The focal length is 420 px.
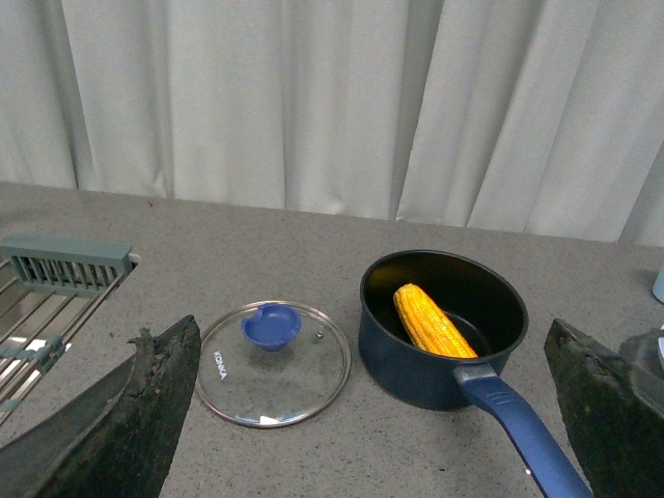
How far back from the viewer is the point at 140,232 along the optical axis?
2.152 ft

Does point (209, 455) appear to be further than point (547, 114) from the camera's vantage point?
No

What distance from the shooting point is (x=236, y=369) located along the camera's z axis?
43.6cm

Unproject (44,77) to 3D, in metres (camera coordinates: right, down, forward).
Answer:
(-0.460, -0.286, 0.657)

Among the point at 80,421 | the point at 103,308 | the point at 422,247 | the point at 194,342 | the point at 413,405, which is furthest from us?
the point at 422,247

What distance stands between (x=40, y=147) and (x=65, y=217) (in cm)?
14.8

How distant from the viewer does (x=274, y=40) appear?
0.591 m

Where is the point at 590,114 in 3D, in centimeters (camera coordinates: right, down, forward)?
(38.4, -20.9, 60.7)

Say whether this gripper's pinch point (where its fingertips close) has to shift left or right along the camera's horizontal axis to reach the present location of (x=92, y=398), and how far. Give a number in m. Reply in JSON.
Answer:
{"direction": "left", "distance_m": 0.051}

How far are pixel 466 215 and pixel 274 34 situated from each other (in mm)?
423

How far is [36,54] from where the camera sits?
63.6cm

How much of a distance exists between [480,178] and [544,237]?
0.514ft

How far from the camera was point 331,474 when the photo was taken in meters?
0.350

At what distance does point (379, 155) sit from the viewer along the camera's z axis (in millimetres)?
659

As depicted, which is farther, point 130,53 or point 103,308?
point 130,53

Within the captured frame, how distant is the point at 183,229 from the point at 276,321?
31.4 centimetres

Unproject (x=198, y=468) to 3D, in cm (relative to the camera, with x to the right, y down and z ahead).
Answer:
(-11.2, 18.0, 34.8)

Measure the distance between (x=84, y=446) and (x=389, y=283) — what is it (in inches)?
17.60

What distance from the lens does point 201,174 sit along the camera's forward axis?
72.4 cm

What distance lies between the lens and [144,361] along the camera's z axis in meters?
0.078

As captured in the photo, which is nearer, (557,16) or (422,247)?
(557,16)

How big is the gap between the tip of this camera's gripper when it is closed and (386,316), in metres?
0.412

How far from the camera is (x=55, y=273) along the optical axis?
63.2 cm

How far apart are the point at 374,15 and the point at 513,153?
0.290 metres

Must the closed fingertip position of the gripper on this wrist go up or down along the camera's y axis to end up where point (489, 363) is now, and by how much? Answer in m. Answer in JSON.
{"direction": "down", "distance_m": 0.077}

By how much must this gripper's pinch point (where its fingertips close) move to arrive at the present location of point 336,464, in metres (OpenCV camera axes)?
(-0.006, 0.163, 0.257)

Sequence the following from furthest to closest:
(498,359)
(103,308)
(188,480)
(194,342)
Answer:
1. (103,308)
2. (498,359)
3. (188,480)
4. (194,342)
